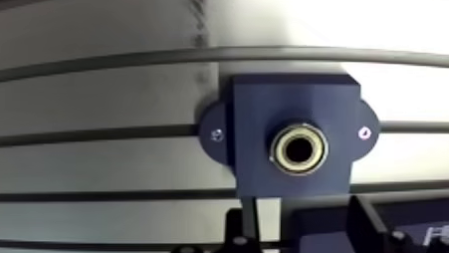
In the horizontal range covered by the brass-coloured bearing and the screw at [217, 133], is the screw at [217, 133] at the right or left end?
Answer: Left.
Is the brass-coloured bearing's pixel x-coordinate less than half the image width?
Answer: No.
